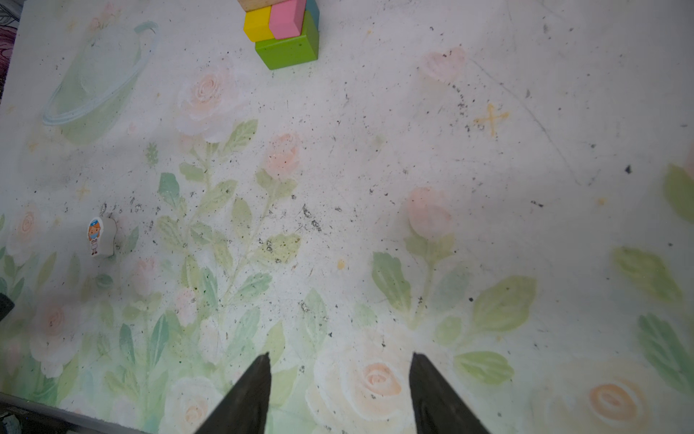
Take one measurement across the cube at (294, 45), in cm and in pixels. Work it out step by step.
True size ≈ 6.5 cm
Edge pixels: (265, 64), (317, 31)
Apparent size = √((317 − 265)² + (64 − 31)²) = 62 px
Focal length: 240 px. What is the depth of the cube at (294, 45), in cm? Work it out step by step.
Depth = focal length × true size ÷ apparent size = 240 × 6.5 ÷ 62 = 25.2 cm
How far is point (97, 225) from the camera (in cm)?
31.6
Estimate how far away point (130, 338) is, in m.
0.292
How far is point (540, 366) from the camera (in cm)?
17.2
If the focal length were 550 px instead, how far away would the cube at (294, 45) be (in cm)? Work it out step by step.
Depth = focal length × true size ÷ apparent size = 550 × 6.5 ÷ 62 = 57.7 cm
